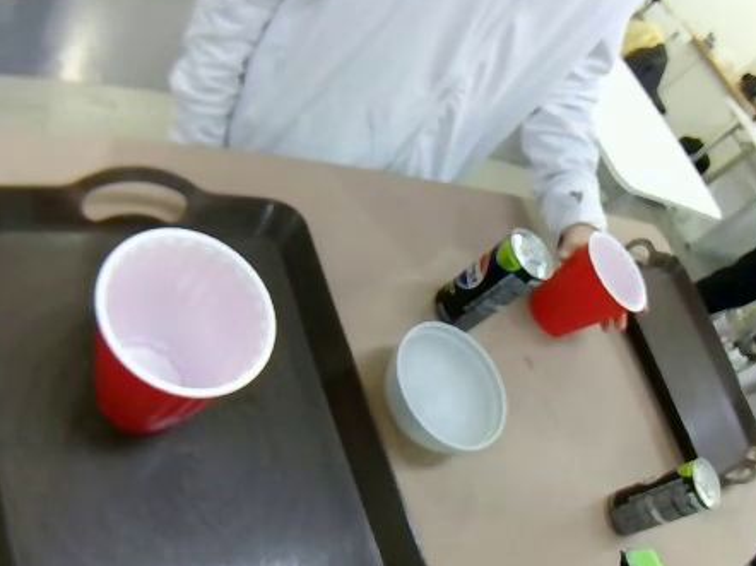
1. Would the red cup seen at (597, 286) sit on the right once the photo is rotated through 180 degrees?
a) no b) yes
a) no
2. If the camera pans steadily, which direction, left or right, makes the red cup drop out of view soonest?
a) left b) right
a) left
